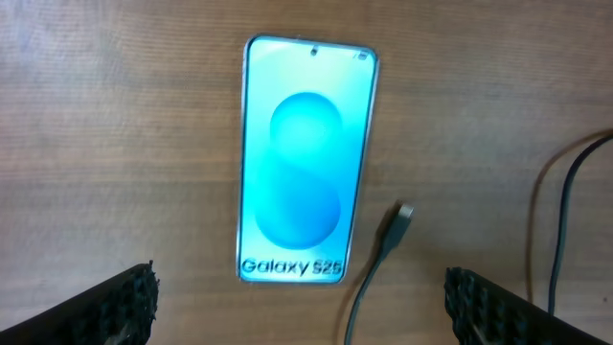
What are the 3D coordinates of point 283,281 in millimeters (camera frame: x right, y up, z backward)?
(-15, -69, -200)

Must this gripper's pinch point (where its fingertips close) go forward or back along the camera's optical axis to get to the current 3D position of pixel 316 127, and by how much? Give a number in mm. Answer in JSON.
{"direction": "forward", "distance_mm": 76}

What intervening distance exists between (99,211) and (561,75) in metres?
0.293

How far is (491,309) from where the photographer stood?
7.7 centimetres

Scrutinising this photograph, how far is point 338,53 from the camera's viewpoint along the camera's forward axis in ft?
0.532

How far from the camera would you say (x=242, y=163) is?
175mm

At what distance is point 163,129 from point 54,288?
0.123m

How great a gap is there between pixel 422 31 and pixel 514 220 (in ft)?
0.488

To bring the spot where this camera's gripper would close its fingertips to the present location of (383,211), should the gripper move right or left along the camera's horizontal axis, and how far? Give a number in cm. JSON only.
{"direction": "right", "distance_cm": 5.1}

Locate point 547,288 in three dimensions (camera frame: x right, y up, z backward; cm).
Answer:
(19.1, -9.2, -24.4)

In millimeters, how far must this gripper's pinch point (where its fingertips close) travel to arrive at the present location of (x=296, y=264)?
104

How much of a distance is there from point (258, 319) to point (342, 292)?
0.202 feet

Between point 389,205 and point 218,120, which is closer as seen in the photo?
point 218,120

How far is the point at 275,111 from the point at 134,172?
3.44 inches

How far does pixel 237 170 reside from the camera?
0.182 metres

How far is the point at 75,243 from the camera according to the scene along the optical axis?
0.182m

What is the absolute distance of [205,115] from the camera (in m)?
0.171

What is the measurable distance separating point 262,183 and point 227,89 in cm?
5.5

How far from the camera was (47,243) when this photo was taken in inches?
7.10

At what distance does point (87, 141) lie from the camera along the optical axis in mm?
167

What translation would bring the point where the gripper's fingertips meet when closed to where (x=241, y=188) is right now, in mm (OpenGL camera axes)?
(-36, 25, -84)

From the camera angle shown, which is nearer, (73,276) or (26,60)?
(26,60)

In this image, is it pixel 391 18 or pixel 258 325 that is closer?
pixel 391 18

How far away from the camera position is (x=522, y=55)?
0.185 m

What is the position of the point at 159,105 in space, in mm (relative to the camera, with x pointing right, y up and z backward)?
(-80, 37, -167)
